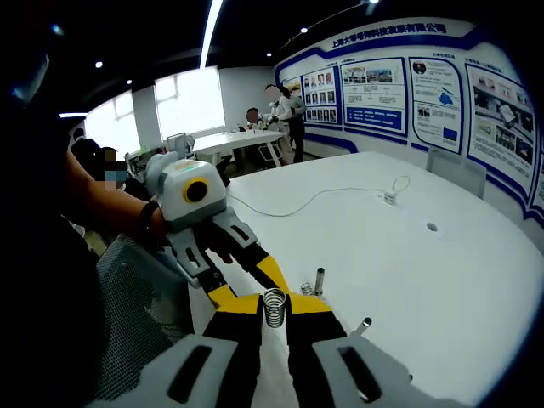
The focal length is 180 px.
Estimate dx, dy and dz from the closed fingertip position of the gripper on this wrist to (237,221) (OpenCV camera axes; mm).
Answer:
(-48, -48, 82)

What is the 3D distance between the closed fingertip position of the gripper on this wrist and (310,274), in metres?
0.201

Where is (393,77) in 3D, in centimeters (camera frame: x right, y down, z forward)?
(148.0, -166.2, 140.7)

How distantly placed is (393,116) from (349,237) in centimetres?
228.7

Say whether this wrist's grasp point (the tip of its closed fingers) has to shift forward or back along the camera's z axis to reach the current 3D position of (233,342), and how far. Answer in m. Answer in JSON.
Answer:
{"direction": "back", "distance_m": 0.074}

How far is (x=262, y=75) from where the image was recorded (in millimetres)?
3816

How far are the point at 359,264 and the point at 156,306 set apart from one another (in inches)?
14.68

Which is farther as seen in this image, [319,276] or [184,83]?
[184,83]

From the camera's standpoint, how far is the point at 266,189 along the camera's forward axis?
25.79 inches

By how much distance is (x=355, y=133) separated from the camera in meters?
2.469

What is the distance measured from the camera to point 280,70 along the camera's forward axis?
3.587m

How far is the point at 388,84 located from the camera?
1.535 metres

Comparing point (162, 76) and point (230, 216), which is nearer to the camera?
point (230, 216)

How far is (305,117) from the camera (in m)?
3.534

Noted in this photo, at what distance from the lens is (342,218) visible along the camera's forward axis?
0.447 metres

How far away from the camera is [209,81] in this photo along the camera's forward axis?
3.397m

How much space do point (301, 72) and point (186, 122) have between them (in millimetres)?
2942

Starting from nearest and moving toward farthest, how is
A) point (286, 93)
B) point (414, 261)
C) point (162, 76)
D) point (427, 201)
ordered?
point (414, 261) < point (427, 201) < point (286, 93) < point (162, 76)

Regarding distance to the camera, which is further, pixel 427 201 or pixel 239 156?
pixel 239 156

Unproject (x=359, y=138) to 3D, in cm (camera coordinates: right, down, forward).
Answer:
(133.6, -112.1, 244.3)

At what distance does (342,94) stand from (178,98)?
3.712 meters

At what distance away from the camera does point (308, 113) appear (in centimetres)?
340.0

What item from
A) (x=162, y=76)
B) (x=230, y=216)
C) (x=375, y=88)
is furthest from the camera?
(x=162, y=76)

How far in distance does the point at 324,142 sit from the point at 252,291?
3.521 m

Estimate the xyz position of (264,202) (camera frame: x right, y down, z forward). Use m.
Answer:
(-0.033, -0.023, 0.565)

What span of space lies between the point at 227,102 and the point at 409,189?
14.978ft

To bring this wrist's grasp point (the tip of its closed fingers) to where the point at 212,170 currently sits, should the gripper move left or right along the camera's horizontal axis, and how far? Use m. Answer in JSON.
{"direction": "left", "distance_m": 0.068}
